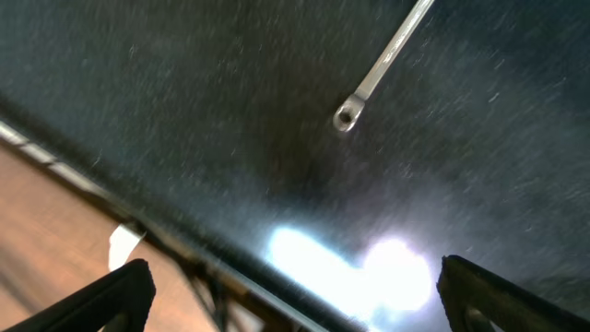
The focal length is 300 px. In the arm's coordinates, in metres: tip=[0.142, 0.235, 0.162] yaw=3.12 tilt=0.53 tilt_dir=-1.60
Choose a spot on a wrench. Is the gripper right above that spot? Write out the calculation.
Wrench: pixel (348, 111)
Going straight down, the gripper lands at: (299, 220)
Offset right in the picture ≈ 0.039 m
Offset up in the picture ≈ 0.092 m
Picture right, in the arm's axes = (cos(yaw), sin(yaw)) = (cos(3.12), sin(3.12)) = (-1.000, 0.022)
Picture up, in the arm's axes = (-sin(yaw), cos(yaw)) = (-0.022, -1.000)
Move = offset right * picture right + offset up * picture up = 0.039 * (-1.000, 0.022) + 0.092 * (-0.022, -1.000) = (-0.041, -0.091) m
Goal = tip + move = (0.142, 0.235) + (-0.041, -0.091) = (0.101, 0.144) m
Length of the move = sqrt((-0.041)^2 + (-0.091)^2) = 0.100 m
Lined up (within 0.02 m)? 0.100 >= 0.02, so no
